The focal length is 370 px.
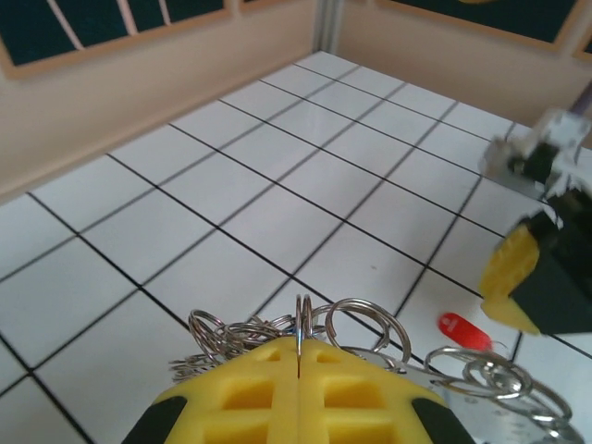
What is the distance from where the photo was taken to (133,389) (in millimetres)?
274

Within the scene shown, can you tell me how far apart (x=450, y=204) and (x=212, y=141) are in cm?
32.3

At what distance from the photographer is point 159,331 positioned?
1.009 feet

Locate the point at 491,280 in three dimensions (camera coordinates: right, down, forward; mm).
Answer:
(153, 44, 281)

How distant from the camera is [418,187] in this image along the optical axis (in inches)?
18.48

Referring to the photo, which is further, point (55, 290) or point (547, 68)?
point (547, 68)

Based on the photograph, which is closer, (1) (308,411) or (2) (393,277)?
(1) (308,411)

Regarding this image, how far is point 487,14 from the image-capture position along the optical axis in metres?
0.606

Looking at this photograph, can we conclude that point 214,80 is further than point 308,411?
Yes

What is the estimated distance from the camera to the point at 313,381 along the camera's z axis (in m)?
0.070

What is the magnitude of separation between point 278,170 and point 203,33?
0.856 ft

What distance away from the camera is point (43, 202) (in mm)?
400

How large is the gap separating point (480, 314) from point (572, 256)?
0.468 ft

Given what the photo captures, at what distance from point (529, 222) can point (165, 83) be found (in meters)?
0.493

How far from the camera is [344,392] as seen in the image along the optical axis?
0.073 metres

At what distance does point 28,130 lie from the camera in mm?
415

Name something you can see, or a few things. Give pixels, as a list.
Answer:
- keyring (231, 333)

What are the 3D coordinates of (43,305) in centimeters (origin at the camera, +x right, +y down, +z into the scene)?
(-21.8, 7.1, 31.5)
